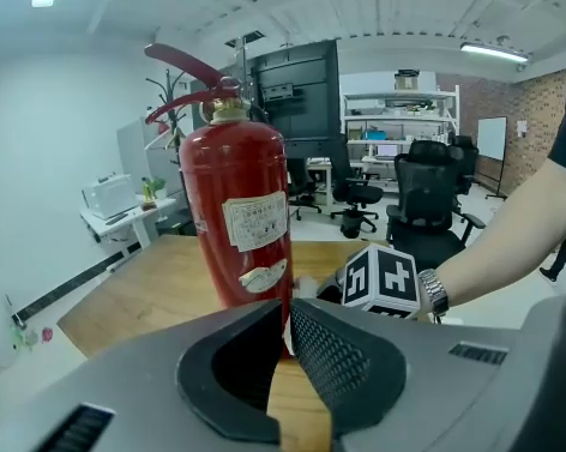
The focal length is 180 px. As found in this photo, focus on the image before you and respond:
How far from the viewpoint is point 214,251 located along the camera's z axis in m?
0.203

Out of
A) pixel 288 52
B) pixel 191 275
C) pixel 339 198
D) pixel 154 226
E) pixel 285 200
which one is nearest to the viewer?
pixel 285 200

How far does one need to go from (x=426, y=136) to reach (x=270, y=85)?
3.109 meters

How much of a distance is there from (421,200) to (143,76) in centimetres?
332.7

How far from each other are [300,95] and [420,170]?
1.037 metres

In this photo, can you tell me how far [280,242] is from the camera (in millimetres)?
217

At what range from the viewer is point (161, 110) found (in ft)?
0.393

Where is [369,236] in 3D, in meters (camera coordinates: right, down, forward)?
(0.999, 0.140, 1.969)

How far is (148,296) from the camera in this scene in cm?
46.2

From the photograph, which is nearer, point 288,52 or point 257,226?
point 257,226

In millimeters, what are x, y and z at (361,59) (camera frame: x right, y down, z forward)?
(1431, -2968, 2284)

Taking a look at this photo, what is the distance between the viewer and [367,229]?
210.2 cm

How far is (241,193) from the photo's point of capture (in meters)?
0.169

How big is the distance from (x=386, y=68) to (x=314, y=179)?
256.2cm

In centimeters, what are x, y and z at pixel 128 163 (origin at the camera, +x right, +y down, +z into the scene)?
(-167.3, -62.4, 153.2)

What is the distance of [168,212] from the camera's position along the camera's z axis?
5.736 ft

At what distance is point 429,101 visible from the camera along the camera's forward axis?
2.053 metres

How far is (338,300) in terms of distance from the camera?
27.8cm

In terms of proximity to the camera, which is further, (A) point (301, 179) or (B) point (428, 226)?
(A) point (301, 179)

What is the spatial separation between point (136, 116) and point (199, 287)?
241.0cm

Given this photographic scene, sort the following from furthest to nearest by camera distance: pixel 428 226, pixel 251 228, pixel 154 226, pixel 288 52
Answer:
pixel 154 226 > pixel 428 226 > pixel 288 52 > pixel 251 228

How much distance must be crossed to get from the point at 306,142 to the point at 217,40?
2778mm
